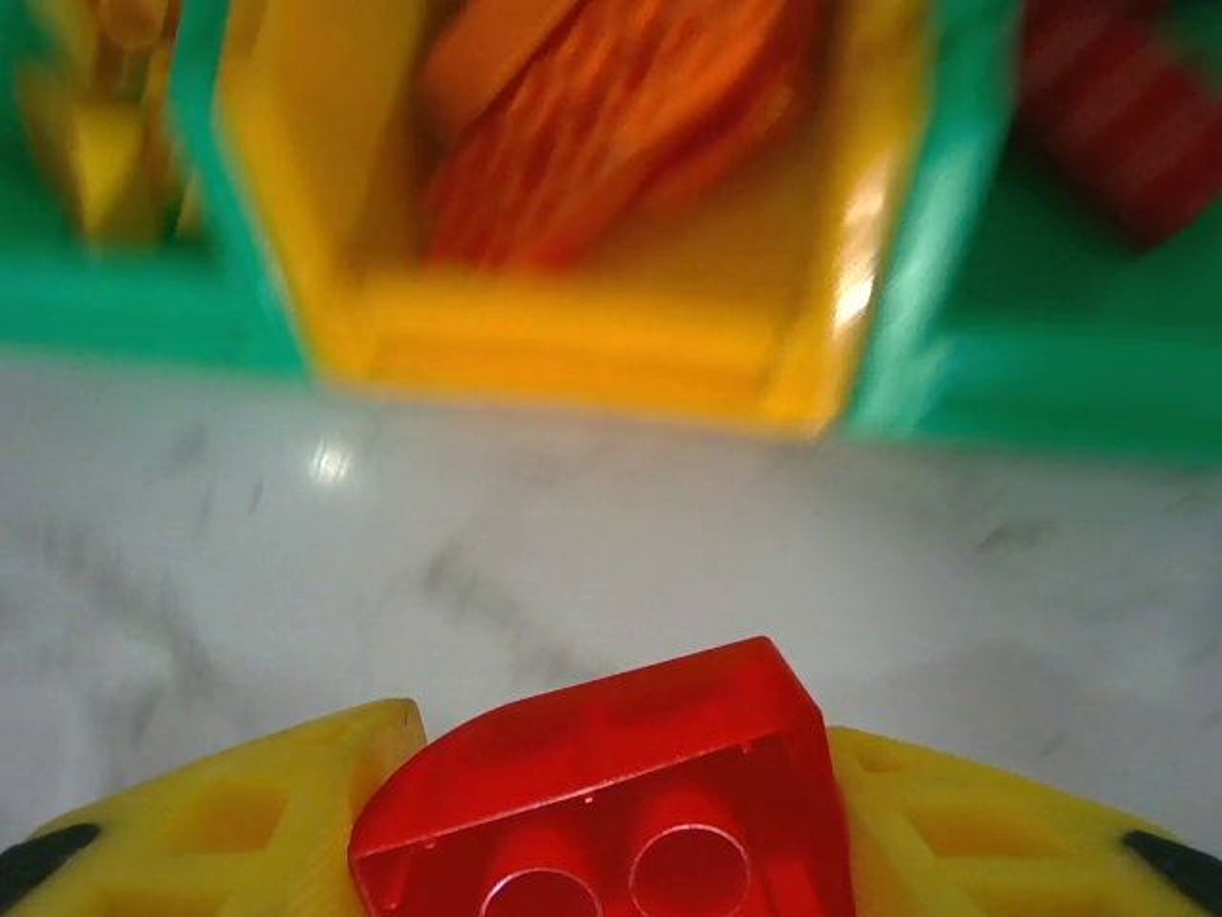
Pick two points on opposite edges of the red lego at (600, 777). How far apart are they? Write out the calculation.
Actual size: about 4.2 cm
Edge pixels: (394, 777), (833, 777)
Size in pixels = 833 - 394 = 439 px
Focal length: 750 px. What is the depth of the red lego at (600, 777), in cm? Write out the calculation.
Depth = focal length * actual size / size in pixels = 750 * 4.2 / 439 = 7.2 cm
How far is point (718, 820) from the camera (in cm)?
6.6
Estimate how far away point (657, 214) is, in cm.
19.6
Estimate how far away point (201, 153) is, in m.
0.14
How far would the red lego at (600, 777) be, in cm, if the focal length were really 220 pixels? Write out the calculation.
Depth = focal length * actual size / size in pixels = 220 * 4.2 / 439 = 2.1 cm
